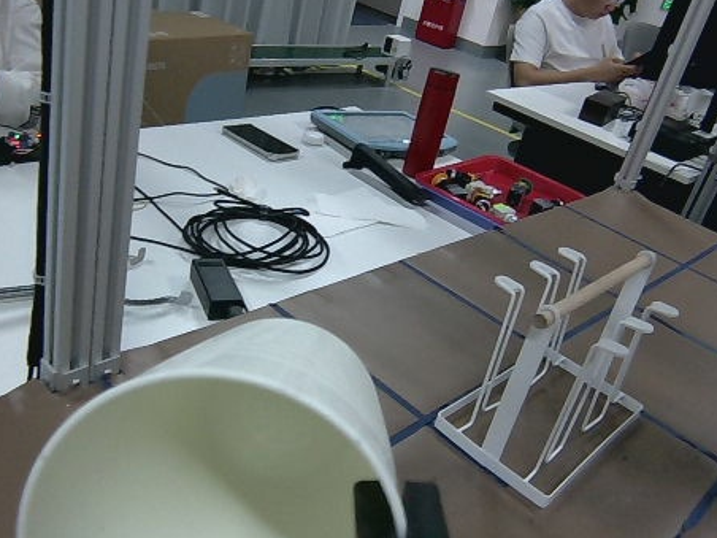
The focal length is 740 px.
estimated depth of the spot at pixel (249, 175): 53 inches
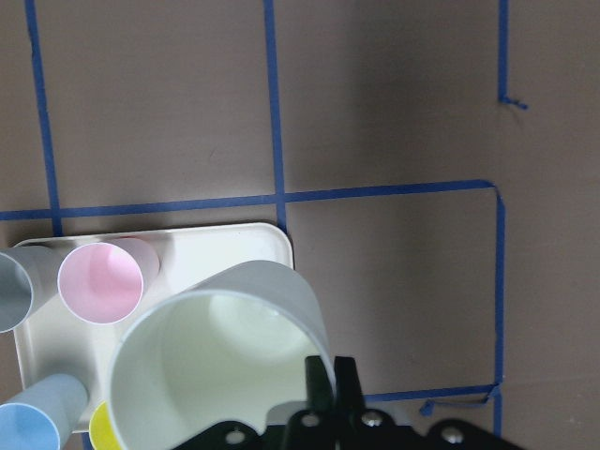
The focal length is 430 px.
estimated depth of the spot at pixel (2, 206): 18 inches
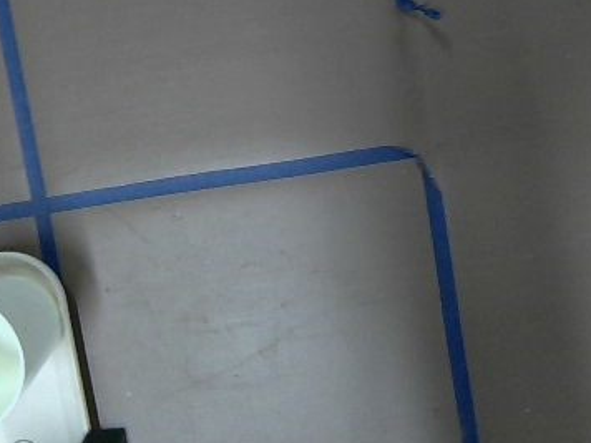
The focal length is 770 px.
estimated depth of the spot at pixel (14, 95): 18 inches
